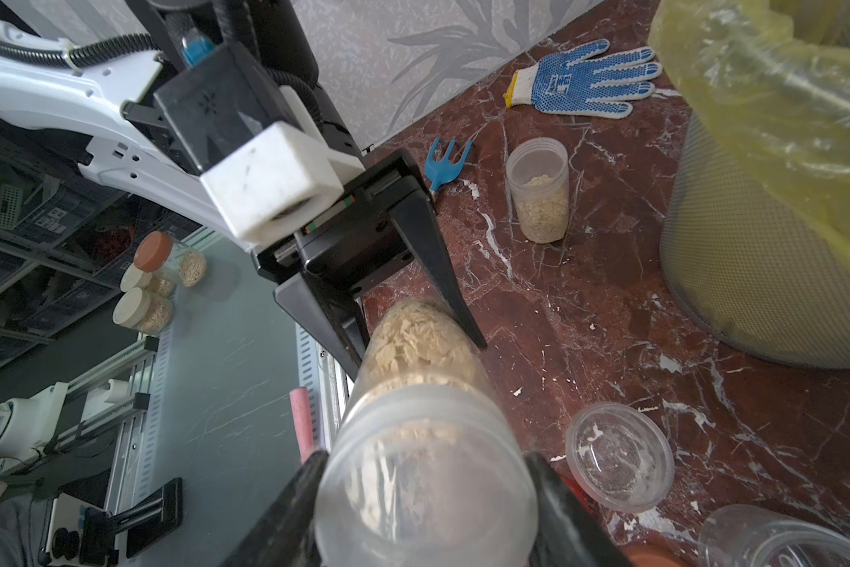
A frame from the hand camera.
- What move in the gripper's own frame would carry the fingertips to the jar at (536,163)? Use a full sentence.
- The TCP reaches the jar at (536,163) after a tool-frame translation of 12.7 centimetres to the right, 3.3 centimetres up and 32.3 centimetres forward.
